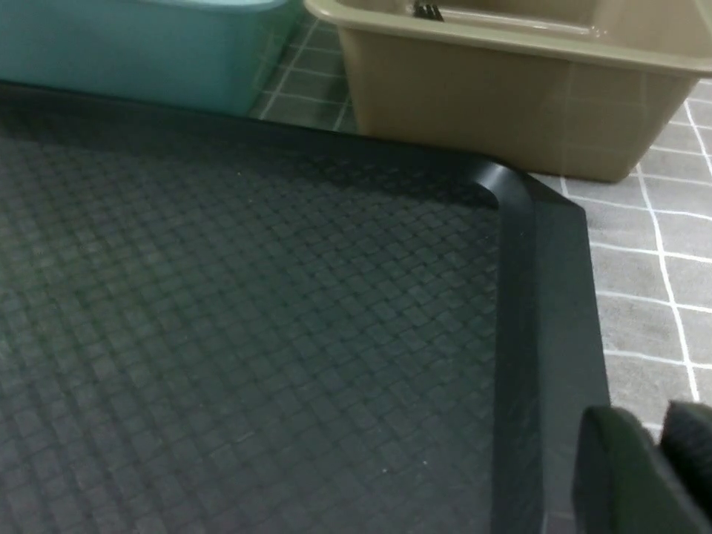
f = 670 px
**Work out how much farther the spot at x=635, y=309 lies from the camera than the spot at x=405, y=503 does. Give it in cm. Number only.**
8.4

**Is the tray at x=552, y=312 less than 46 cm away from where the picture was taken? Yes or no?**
Yes

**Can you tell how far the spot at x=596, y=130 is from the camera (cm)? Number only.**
36.9

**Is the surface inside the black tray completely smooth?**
No, it has a woven-looking texture.

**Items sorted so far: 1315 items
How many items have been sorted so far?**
So far, 1315 items have been sorted.

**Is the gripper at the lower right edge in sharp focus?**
No, it's blurry.

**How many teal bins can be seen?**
There is one teal bin.

